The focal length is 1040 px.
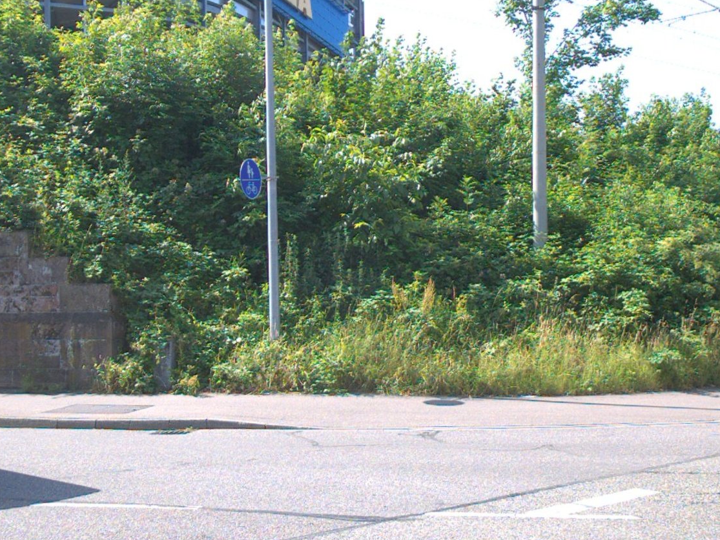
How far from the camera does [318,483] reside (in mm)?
8955

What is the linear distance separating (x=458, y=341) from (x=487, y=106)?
13039mm

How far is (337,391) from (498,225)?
6174 mm

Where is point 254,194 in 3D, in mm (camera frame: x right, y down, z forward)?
(-1717, -1168, 16934)

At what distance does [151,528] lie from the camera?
6.94 metres

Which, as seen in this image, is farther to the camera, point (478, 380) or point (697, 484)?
point (478, 380)

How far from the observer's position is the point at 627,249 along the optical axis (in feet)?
63.1

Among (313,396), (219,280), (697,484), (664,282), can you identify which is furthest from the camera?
(664,282)

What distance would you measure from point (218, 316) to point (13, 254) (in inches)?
139

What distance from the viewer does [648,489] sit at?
839cm

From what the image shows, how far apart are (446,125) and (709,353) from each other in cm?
957

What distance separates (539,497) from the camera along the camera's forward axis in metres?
8.16

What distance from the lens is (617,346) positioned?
17.6m

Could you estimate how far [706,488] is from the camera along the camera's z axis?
848cm

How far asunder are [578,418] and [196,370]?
6312 mm

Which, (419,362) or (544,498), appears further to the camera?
(419,362)

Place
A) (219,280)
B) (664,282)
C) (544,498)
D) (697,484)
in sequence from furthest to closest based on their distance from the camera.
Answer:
(664,282), (219,280), (697,484), (544,498)

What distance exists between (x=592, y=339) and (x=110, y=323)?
26.7 feet

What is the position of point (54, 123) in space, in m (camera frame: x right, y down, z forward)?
(-6.07, -2.77, 20.69)

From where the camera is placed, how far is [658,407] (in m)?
14.8

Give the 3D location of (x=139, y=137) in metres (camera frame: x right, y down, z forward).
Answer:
(-4.16, -2.39, 19.70)

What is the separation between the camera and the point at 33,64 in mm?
21638

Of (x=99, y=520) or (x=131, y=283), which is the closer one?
(x=99, y=520)
